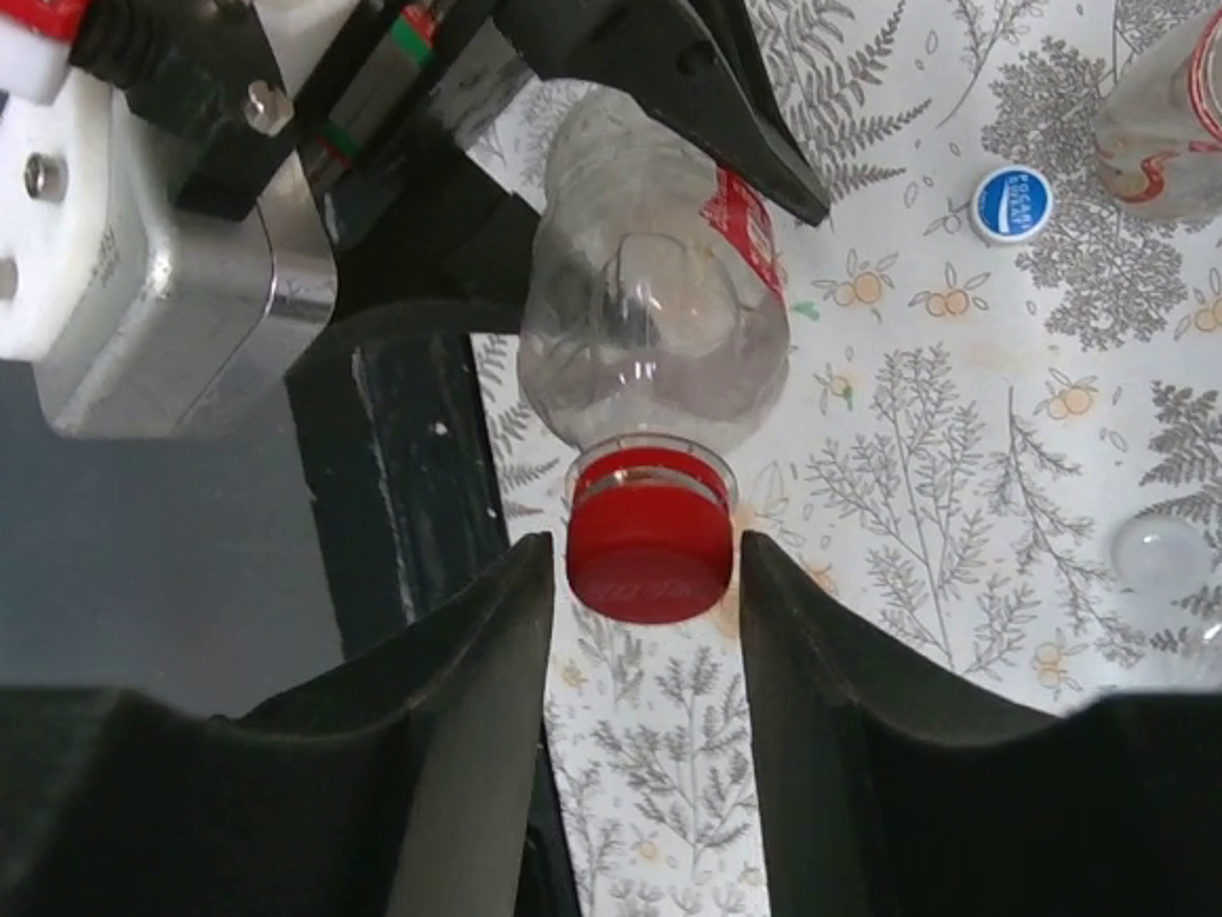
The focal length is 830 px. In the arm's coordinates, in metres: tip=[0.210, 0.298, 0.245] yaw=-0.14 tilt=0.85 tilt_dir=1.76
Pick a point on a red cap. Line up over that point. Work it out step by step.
Red cap: pixel (649, 540)
Going straight down, the gripper lands at: (646, 552)
Offset right in the picture: about 0.005 m
Offset up in the picture: about 0.005 m
Picture right, in the arm's axes = (cos(yaw), sin(yaw)) = (cos(-0.14), sin(-0.14)) = (0.990, -0.140)
Picture up, in the arm's axes = (-sin(yaw), cos(yaw)) = (0.140, 0.990)
Move = offset right * picture right + offset up * picture up = 0.005 * (0.990, -0.140) + 0.005 * (0.140, 0.990) = (0.006, 0.004) m
Goal = tip + move = (0.210, 0.298) + (0.006, 0.004) = (0.216, 0.302) m
Length of the move = sqrt(0.006^2 + 0.004^2) = 0.007 m
Already lined up (within 0.02 m)? 0.007 < 0.02, so yes
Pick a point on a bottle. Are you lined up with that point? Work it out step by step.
Bottle: pixel (656, 321)
Going straight down, the gripper lands at: (646, 552)
Offset right in the picture: about -0.007 m
Offset up in the picture: about 0.042 m
Picture right, in the arm's axes = (cos(yaw), sin(yaw)) = (cos(-0.14), sin(-0.14)) = (0.990, -0.140)
Picture up, in the arm's axes = (-sin(yaw), cos(yaw)) = (0.140, 0.990)
Move = offset right * picture right + offset up * picture up = -0.007 * (0.990, -0.140) + 0.042 * (0.140, 0.990) = (-0.001, 0.043) m
Goal = tip + move = (0.210, 0.298) + (-0.001, 0.043) = (0.209, 0.341) m
Length of the move = sqrt((-0.001)^2 + 0.043^2) = 0.043 m
Lined up (within 0.02 m)? 0.043 >= 0.02, so no
